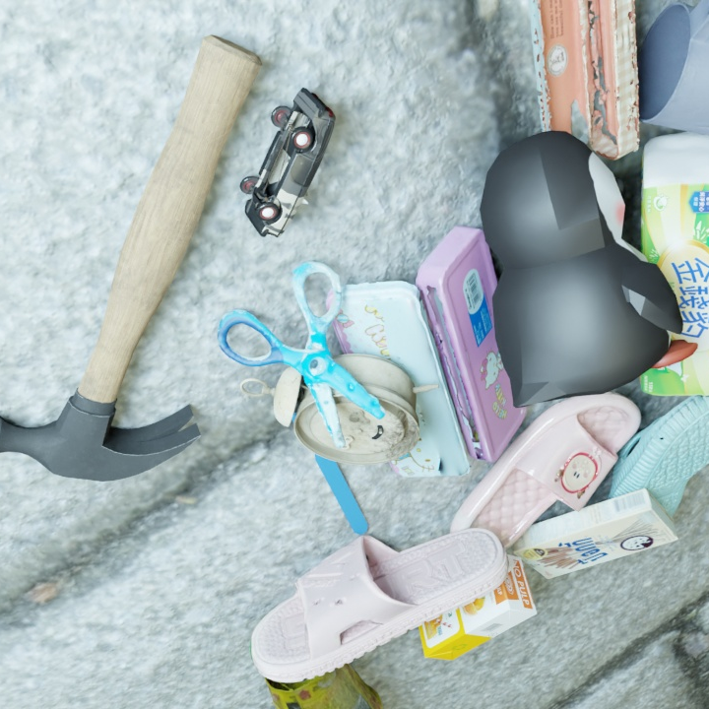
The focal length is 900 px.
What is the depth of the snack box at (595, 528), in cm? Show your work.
Opposite edges: (515, 554), (664, 510)
Real size parallel to the image plane: about 15.8 cm
Size in pixels = sqrt((664 - 515)^2 + (554 - 510)^2) = 155 px
Depth = focal length * real size / size in pixels = 900 * 15.8 / 155 = 91.7 cm
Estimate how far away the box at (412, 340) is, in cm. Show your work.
Opposite edges: (378, 282), (461, 476)
Real size parallel to the image plane: about 16.8 cm
Size in pixels = sqrt((461 - 378)^2 + (476 - 282)^2) = 211 px
Depth = focal length * real size / size in pixels = 900 * 16.8 / 211 = 71.7 cm
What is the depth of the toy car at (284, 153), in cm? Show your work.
Opposite edges: (315, 95), (256, 229)
Real size parallel to the image plane: about 9.4 cm
Size in pixels = sqrt((315 - 256)^2 + (229 - 95)^2) = 146 px
Depth = focal length * real size / size in pixels = 900 * 9.4 / 146 = 57.9 cm
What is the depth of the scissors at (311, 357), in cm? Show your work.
Opposite edges: (292, 278), (384, 416)
Real size parallel to the image plane: about 11.5 cm
Size in pixels = sqrt((384 - 292)^2 + (416 - 278)^2) = 166 px
Depth = focal length * real size / size in pixels = 900 * 11.5 / 166 = 62.3 cm
